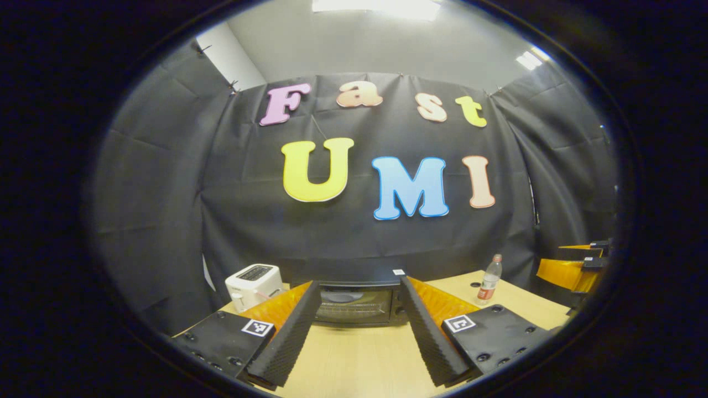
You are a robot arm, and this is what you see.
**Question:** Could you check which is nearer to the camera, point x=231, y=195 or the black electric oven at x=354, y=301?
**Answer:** black electric oven at x=354, y=301

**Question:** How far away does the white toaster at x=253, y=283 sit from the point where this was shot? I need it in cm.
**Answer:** 43.2

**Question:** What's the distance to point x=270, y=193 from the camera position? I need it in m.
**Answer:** 0.770

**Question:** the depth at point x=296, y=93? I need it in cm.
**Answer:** 84.2

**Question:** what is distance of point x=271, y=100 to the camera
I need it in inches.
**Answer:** 33.4

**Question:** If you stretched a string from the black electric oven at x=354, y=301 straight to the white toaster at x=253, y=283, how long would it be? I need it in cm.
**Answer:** 31.7

